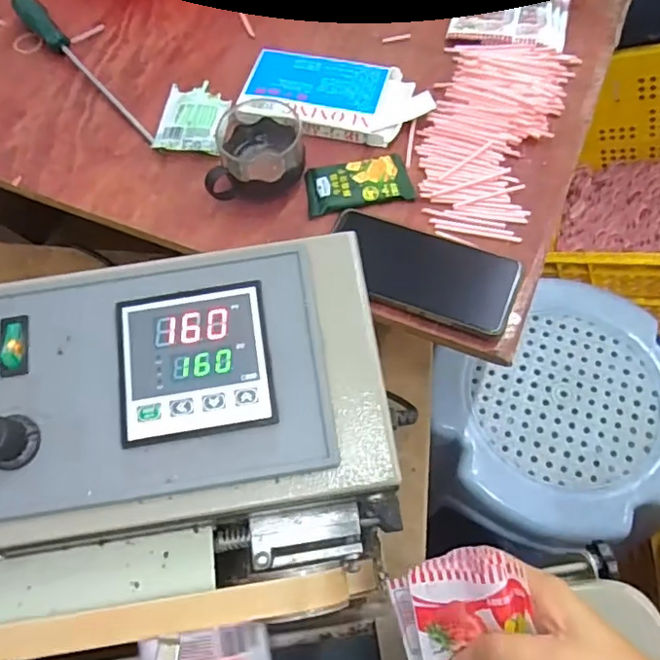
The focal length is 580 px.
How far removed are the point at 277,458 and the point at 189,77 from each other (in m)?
0.503

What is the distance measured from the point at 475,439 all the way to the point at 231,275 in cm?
42.6

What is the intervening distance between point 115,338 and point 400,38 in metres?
0.504

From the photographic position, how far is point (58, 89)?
61.5cm

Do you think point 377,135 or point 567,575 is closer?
point 567,575

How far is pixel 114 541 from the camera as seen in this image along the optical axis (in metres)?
0.281

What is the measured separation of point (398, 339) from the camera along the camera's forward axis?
0.597 metres

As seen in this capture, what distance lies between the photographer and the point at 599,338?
2.210 feet

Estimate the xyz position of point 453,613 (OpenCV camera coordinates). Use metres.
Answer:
(0.061, 0.141, 0.287)

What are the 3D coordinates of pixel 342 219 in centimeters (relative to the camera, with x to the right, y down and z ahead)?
(1.1, -9.8, 51.2)

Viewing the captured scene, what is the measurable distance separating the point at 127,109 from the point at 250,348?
0.434 meters

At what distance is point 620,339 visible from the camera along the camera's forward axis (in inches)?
26.40

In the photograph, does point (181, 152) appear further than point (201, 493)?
Yes

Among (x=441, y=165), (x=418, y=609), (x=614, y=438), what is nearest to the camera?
(x=418, y=609)

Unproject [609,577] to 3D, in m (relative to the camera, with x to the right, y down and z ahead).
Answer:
(0.173, 0.153, 0.355)

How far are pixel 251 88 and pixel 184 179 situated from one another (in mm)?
119

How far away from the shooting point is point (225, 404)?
0.863 ft

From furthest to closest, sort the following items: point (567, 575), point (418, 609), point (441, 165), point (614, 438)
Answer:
point (614, 438) → point (441, 165) → point (567, 575) → point (418, 609)

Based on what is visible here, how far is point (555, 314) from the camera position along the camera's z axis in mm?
692

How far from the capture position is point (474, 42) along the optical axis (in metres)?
0.605

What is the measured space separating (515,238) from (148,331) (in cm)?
33.9

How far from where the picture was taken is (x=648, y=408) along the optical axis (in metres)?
0.630

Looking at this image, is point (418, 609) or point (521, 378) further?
point (521, 378)
